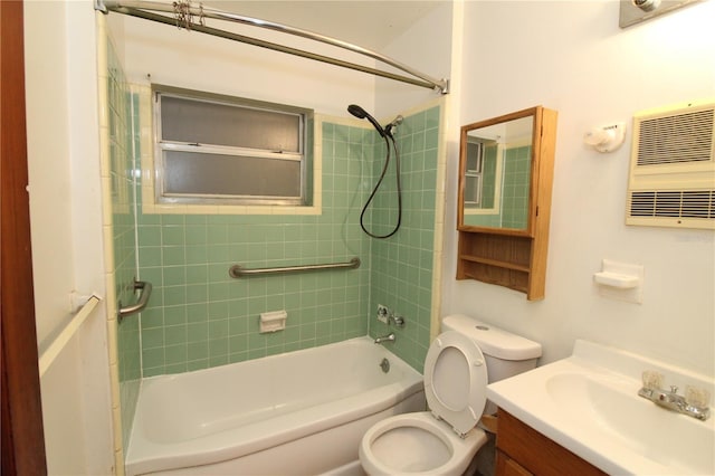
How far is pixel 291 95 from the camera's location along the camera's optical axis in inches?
81.7

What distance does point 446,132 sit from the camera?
1.71m

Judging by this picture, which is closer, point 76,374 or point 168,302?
point 76,374

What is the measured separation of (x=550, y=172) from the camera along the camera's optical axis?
1279mm

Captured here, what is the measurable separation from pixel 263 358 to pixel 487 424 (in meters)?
1.42

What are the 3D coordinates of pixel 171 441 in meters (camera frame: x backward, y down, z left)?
(-1.66, 1.06, 0.97)

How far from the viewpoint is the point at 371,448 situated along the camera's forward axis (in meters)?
1.38

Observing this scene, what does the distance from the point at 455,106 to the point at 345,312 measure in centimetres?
155

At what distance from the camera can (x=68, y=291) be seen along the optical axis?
103 cm

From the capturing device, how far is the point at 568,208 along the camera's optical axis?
125 cm

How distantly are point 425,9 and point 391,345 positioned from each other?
2048 millimetres

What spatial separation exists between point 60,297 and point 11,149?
31.1 inches

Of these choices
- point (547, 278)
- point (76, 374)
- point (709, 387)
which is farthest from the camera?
point (547, 278)

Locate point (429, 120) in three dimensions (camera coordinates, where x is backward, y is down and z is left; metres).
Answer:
(-1.80, -0.66, -0.41)

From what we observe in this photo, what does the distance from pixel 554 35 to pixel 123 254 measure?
2007 mm

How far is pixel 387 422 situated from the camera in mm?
1484

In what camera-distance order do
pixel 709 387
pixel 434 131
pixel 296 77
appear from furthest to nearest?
pixel 296 77 → pixel 434 131 → pixel 709 387

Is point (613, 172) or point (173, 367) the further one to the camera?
point (173, 367)

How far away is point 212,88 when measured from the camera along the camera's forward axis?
1865 millimetres

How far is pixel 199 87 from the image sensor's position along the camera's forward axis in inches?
72.2

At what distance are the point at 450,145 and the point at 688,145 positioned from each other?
96 cm

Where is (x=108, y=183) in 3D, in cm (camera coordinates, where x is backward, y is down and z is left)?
(-112, -19, 87)
